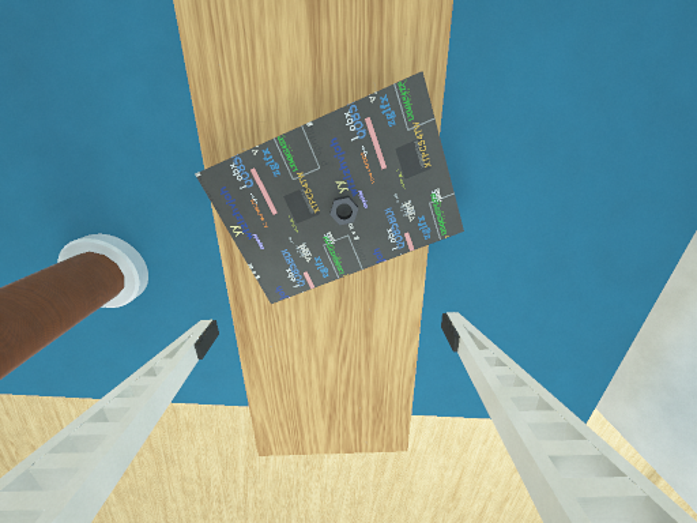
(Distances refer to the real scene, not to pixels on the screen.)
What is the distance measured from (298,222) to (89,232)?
25.4 centimetres

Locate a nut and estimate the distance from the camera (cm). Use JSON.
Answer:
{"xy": [347, 218], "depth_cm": 29.8}

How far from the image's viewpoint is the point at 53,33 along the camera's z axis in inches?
10.64

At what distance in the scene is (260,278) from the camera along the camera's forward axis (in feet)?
1.098

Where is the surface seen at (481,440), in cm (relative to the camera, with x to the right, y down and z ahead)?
(65.6, 88.5, 143.7)

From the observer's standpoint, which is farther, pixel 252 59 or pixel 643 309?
pixel 643 309

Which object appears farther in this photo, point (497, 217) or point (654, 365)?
point (654, 365)

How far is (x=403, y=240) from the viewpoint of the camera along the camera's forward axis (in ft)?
1.056

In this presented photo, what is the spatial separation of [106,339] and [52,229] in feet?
0.516

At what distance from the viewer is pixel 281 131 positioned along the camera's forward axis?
1.004 feet

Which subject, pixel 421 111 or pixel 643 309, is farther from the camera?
pixel 643 309

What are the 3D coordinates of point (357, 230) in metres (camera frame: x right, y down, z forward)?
(0.010, -0.033, 0.316)

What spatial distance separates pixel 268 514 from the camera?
63.67 inches

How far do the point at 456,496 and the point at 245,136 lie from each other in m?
2.051

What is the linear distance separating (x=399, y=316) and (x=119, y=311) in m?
0.372

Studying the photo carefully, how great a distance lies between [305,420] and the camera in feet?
1.528

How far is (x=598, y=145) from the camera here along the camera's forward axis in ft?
1.052

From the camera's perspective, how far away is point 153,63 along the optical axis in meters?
0.281

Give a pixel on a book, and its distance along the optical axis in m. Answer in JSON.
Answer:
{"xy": [330, 165], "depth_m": 0.290}
